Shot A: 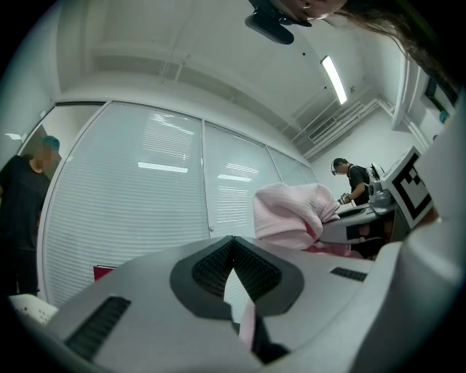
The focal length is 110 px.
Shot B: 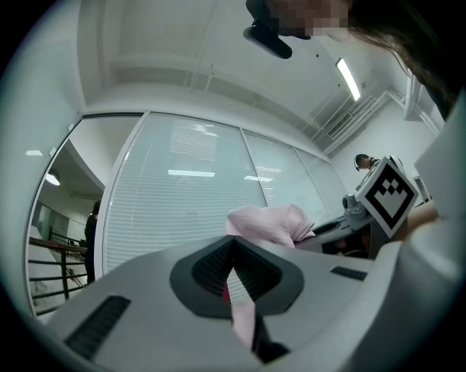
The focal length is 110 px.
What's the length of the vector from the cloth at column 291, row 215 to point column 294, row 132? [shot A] Somewhere around 3.35 m.
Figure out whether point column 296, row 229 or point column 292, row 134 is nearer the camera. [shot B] It looks like point column 296, row 229 is nearer.
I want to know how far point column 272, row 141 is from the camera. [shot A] Around 1.95 m.
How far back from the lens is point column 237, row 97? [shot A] Close to 1.83 m.
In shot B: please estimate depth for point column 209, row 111 1.28 m, roughly.
